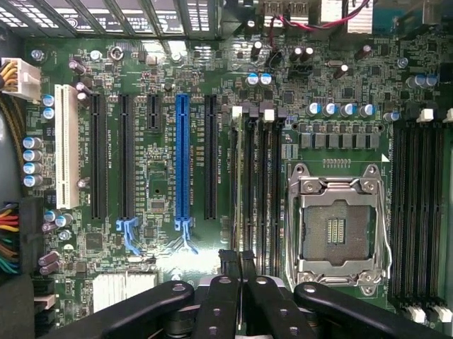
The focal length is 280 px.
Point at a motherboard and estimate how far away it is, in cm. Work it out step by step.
Position in the image: (159, 191)
Edges: (27, 182), (447, 176)
Span in pixels = sqrt((447 - 27)**2 + (182 - 176)**2) = 420 px
True span ~ 31.3 cm
Distance from the camera = focal length * true span / span in pixels = 280 * 31.3 / 420 = 20.9 cm
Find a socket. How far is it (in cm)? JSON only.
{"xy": [340, 226], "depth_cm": 21.0}
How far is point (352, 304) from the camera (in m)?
0.086
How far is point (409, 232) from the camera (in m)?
0.212
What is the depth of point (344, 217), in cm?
21.0
